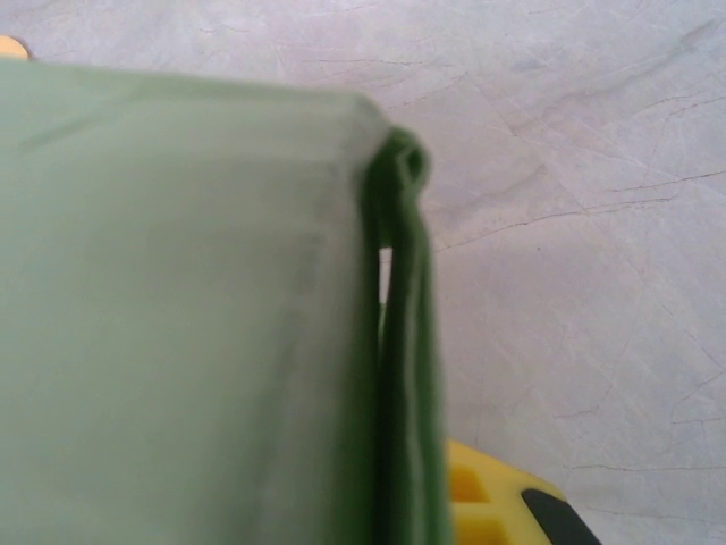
The estimated depth of point x=707, y=442 from the camera is 5.4 inches.
From point x=538, y=265 to point x=661, y=252 it is 1.7 inches.
Measured from the camera, point x=538, y=265 is 6.6 inches away.
The segment joining point x=505, y=134 and point x=631, y=226 has a length of 2.4 inches.
Point x=505, y=134 has a depth from the camera of 7.4 inches.
The scene depth at point x=661, y=252 is 6.3 inches.
